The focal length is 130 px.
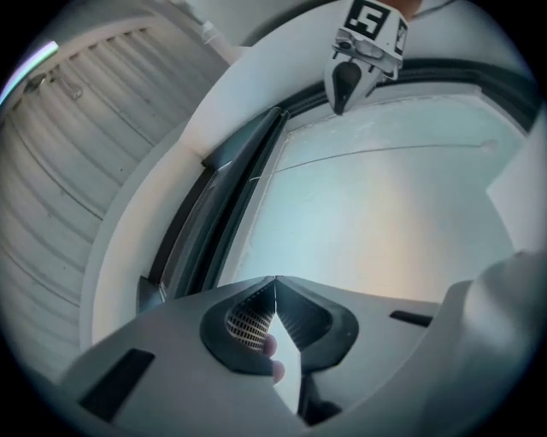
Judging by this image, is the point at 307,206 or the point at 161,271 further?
the point at 161,271

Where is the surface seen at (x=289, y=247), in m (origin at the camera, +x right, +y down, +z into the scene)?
(0.026, 0.053, 0.211)

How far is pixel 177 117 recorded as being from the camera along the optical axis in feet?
2.539

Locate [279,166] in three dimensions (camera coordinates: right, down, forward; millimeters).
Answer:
(18, -151, 369)

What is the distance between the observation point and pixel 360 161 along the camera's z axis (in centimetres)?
20.9

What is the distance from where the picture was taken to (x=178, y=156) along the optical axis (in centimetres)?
73.6

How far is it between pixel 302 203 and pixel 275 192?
9.1cm

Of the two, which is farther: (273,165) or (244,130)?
(244,130)

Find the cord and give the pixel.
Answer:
[384,149]

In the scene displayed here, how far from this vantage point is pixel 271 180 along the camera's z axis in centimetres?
35.2

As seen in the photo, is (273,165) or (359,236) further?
(273,165)

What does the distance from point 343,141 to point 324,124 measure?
0.154 metres

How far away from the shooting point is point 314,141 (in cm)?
33.6

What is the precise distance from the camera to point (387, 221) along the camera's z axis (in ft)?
0.450

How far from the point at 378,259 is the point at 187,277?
0.262m

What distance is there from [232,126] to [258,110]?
188mm

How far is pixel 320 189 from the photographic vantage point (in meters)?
0.234

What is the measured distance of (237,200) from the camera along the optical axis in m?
0.228
